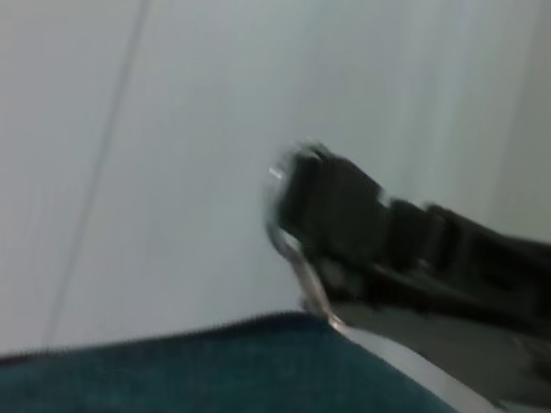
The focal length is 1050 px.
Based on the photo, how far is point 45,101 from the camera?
582 millimetres

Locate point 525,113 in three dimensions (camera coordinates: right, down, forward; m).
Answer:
(0.346, -0.129, 1.437)

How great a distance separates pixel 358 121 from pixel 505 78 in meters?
0.470

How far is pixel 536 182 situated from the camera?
1.428 meters

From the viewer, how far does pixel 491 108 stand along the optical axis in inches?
53.80

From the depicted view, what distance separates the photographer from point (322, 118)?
0.914 metres

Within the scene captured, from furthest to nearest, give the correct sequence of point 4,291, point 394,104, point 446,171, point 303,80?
point 446,171
point 394,104
point 303,80
point 4,291

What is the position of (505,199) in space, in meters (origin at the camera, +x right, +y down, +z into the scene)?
(0.317, -0.009, 1.438)

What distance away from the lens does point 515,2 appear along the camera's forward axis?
1.344m

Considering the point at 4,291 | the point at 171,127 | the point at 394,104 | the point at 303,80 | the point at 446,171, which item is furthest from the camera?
the point at 446,171

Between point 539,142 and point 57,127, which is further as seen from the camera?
point 539,142

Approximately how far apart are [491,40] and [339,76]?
43.8cm

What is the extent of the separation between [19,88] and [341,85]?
422mm

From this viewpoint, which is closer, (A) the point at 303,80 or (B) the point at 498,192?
(A) the point at 303,80

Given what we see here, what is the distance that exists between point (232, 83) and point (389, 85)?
0.315 meters

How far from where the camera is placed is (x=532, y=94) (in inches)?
56.52

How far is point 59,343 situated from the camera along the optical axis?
0.653 meters

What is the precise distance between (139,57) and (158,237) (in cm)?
13.6

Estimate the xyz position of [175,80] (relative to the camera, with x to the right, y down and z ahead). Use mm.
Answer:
(-65, -83, 690)

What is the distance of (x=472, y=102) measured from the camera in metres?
1.293

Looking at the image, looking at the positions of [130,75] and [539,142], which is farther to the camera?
[539,142]

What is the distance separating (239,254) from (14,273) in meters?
0.269

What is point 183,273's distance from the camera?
76.9 cm
